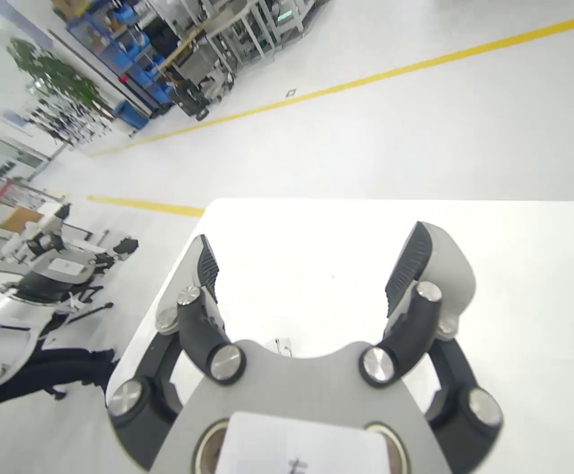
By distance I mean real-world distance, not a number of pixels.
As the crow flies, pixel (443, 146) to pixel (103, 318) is 10 feet.
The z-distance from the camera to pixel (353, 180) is 4 feet.
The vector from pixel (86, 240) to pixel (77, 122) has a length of 12 feet.
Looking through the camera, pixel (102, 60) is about 12 feet away.
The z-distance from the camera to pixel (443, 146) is 4 feet.
